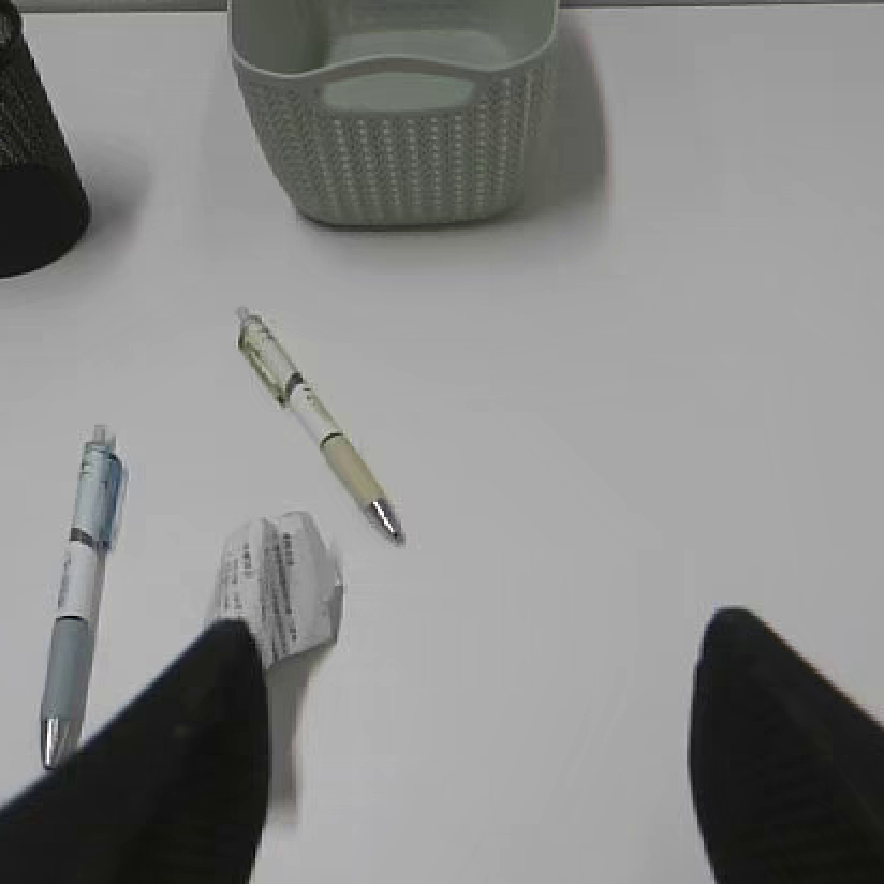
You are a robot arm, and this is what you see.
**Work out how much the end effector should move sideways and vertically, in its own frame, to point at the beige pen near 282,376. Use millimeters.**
79 millimeters to the left, 74 millimeters down

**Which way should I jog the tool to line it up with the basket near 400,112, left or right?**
Left

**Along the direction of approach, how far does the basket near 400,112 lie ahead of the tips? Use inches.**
14.6 inches

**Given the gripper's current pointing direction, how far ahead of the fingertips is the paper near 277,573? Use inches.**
8.5 inches

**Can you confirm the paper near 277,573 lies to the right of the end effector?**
No

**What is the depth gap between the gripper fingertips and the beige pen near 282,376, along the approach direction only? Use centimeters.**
32.8 centimeters

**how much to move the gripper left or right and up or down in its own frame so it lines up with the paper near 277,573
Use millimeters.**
67 millimeters to the left, 107 millimeters down

